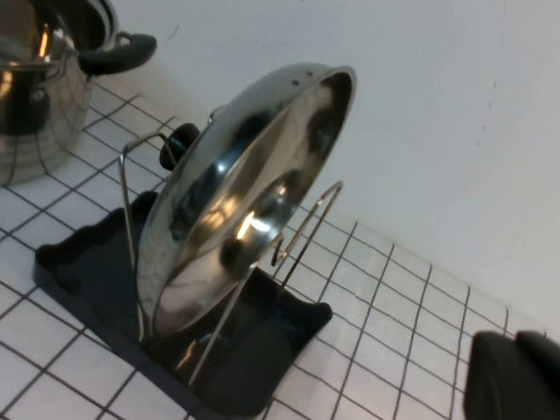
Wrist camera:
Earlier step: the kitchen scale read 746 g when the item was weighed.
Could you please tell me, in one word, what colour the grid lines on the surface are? Black
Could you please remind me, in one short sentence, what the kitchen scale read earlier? The kitchen scale read 746 g.
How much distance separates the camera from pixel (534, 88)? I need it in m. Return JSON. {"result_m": 0.535}
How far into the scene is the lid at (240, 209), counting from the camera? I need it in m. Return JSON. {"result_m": 0.432}
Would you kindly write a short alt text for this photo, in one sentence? A shiny metal lid stands in a wire rack with a black base, on a white surface with a dark grid.
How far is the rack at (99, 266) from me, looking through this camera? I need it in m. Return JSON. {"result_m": 0.465}
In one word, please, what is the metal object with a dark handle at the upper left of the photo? Pot
